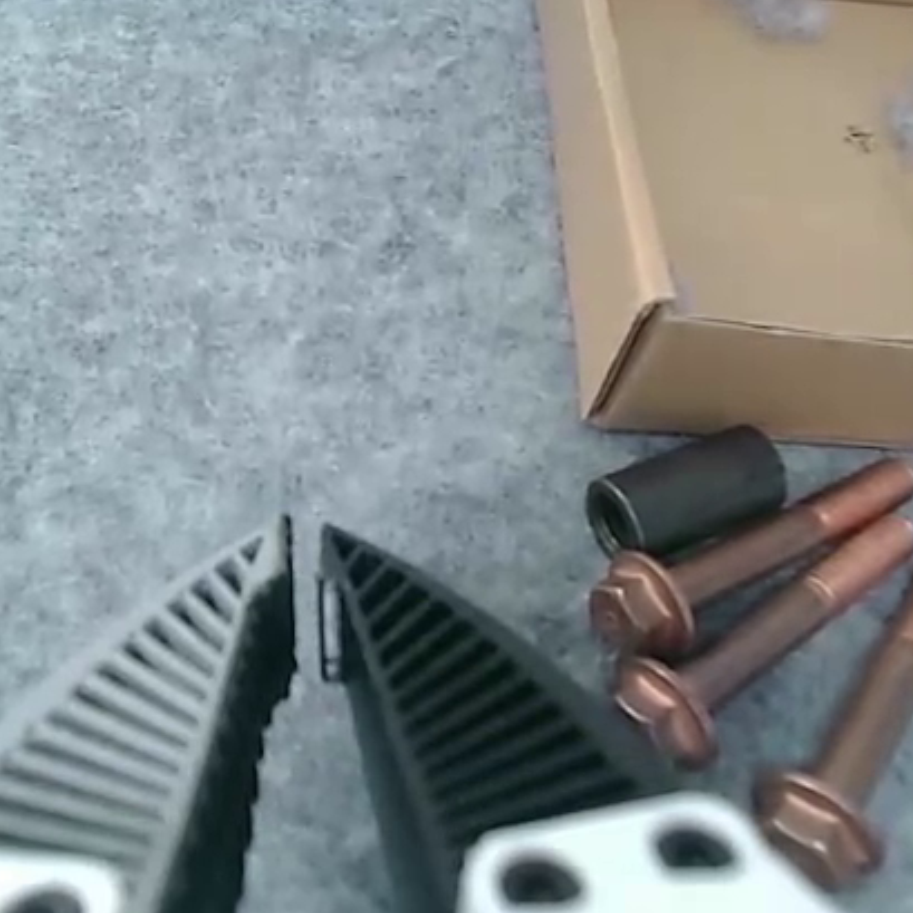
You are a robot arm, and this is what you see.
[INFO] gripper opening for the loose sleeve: 0.6 inches.
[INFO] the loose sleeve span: 1.3 inches.
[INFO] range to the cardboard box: 7.2 inches.
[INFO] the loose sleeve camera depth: 6.5 inches.
